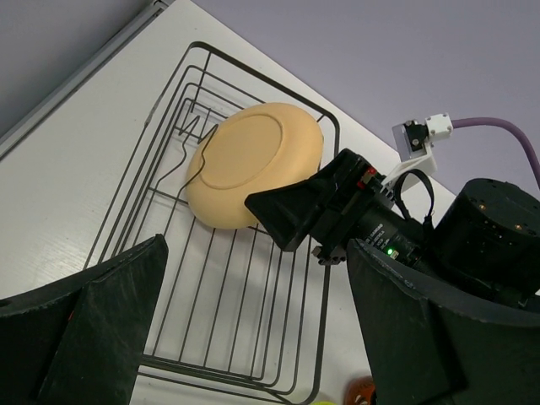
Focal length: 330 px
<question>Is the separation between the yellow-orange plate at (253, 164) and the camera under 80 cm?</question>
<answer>Yes.</answer>
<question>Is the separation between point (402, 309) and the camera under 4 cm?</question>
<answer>No.</answer>
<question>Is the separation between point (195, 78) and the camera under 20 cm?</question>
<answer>No.</answer>
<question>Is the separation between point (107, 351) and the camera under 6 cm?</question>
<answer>No.</answer>
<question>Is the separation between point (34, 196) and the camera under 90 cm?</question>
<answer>Yes.</answer>
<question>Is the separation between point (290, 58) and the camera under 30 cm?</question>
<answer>No.</answer>
